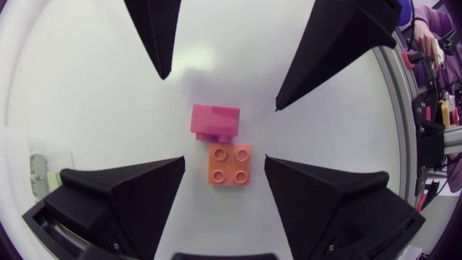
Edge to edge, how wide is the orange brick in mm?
30 millimetres.
